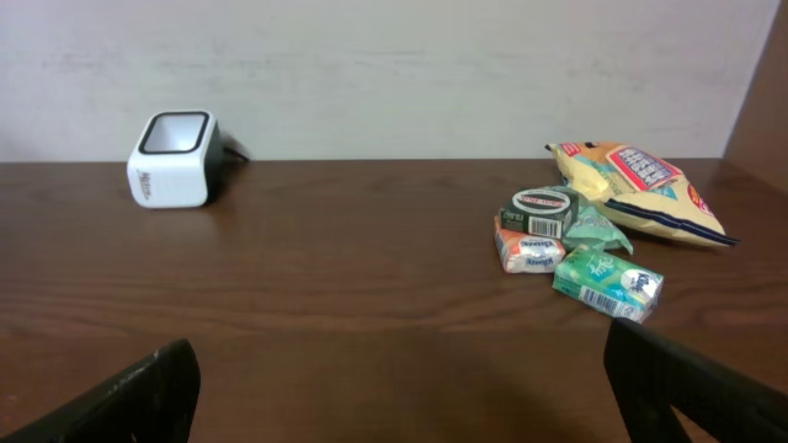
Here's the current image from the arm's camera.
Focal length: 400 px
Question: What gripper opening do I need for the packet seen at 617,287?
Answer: 5.0cm.

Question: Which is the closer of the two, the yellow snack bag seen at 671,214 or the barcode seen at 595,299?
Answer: The barcode.

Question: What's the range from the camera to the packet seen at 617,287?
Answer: 32.3cm.

